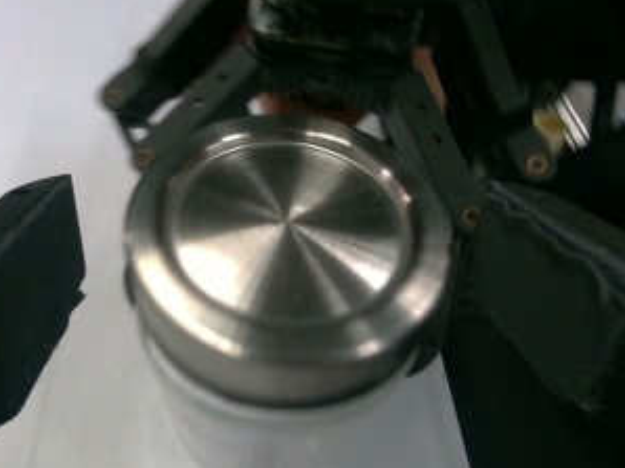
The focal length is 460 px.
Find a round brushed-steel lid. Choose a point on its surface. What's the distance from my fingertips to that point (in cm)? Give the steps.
Where the fingertips would meet: pixel (267, 223), depth ≈ 10.8 cm
Round brushed-steel lid: pixel (288, 231), depth ≈ 9.8 cm
Ahead = object depth - fingertip depth = 9.8 - 10.8 = -1.0 cm
Right of the fingertips ≈ 0.4 cm
Down from the fingertips ≈ 0.2 cm
Distance = √(ahead² + right² + down²) = √((-1.0)² + 0.4² + 0.2²) = 1.1 cm
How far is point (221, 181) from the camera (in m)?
0.11
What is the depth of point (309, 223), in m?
0.10
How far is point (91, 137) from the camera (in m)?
0.32
